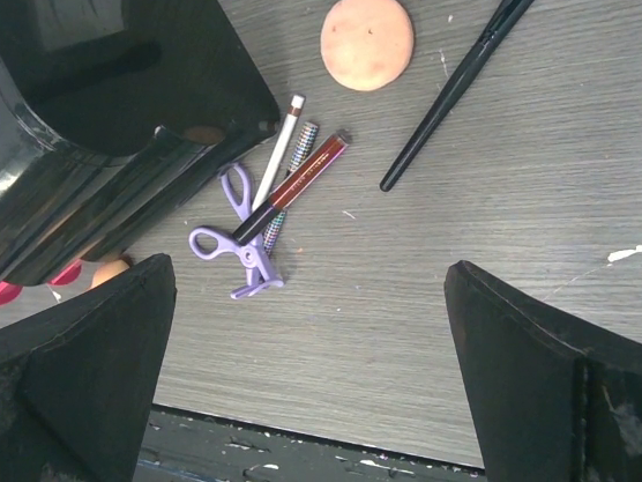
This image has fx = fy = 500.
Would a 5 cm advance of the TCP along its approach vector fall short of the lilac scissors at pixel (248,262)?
yes
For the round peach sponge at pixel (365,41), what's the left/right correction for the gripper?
I'd say 3.2 cm to the right.
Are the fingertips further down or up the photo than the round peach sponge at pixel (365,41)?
In the photo, the fingertips appear further down.
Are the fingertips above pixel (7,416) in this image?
Yes.
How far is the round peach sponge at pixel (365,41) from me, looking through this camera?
The round peach sponge at pixel (365,41) sits about 30.0 cm away.
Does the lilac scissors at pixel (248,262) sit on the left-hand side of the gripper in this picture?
yes
